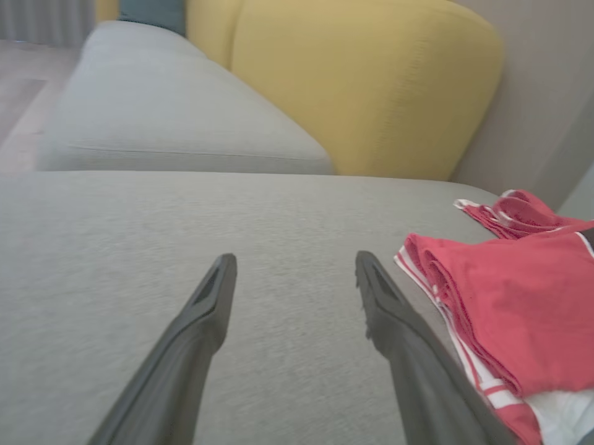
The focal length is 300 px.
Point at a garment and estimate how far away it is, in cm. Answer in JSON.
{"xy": [567, 334], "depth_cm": 21.8}
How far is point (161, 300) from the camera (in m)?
0.197
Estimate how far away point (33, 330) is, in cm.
16.3
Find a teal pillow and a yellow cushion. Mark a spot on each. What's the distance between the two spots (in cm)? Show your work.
Teal pillow: pixel (158, 17), depth ≈ 209.8 cm
Yellow cushion: pixel (377, 68), depth ≈ 61.7 cm
Difference in the image plane ≈ 166.1 cm
Depth difference = 209.8 - 61.7 = 148.1 cm
Total distance = sqrt(difference in the image plane^2 + depth difference^2) = sqrt(166.1^2 + 148.1^2) = 222.5 cm
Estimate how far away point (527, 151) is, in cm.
64.3
